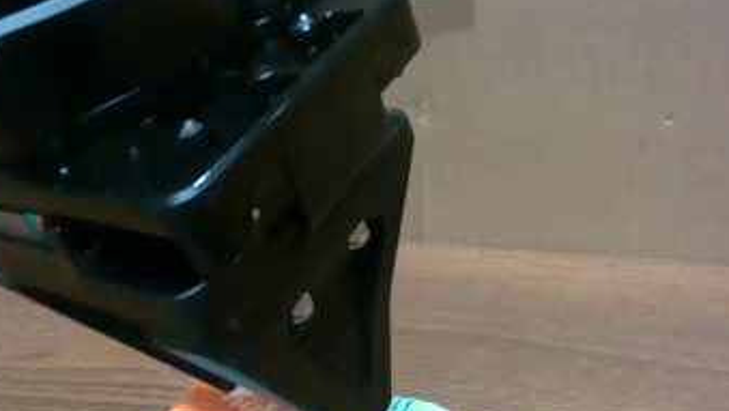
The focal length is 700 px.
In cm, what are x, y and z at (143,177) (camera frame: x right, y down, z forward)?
(-3.2, -0.4, 9.9)

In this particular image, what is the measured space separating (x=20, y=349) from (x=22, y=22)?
46.5cm

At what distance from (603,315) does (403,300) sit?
5.74 inches

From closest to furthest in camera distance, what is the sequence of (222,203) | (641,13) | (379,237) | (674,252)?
(222,203), (379,237), (641,13), (674,252)

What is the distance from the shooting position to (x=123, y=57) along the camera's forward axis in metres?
0.11

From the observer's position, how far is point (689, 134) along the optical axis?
56.1 cm

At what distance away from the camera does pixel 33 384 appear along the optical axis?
1.475 feet

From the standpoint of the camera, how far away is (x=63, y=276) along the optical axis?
12.4cm

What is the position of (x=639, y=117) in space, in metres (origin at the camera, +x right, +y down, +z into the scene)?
(0.211, -0.067, 0.567)

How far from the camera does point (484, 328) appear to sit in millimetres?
500

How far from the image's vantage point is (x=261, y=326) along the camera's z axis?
114mm

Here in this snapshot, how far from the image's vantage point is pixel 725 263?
58.4 cm

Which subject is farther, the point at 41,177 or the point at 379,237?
the point at 379,237

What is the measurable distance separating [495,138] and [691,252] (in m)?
0.18

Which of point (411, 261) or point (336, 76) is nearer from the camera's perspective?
point (336, 76)

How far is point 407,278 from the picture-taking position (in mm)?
581

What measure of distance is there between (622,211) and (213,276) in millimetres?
546

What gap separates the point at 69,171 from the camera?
0.352 feet

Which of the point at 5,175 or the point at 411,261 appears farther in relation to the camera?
the point at 411,261

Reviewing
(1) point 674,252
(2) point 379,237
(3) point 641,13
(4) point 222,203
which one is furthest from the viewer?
(1) point 674,252

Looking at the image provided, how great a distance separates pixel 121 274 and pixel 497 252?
53.1cm

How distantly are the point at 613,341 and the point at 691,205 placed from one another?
0.16 metres

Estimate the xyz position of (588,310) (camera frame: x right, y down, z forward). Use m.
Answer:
(0.162, 0.078, 0.519)
